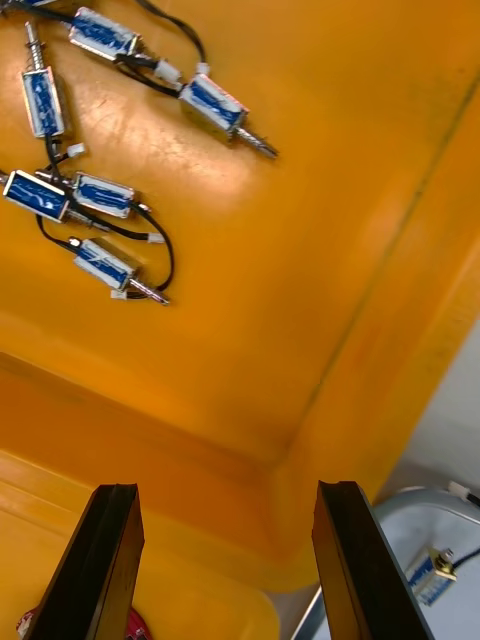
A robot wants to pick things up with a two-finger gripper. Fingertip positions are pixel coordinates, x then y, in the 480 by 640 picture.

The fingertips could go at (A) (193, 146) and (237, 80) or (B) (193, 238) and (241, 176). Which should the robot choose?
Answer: A

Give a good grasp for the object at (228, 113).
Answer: [[206, 159], [257, 93]]

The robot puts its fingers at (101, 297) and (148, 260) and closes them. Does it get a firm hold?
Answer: Yes

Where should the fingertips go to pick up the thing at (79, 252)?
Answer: [[86, 295], [133, 236]]

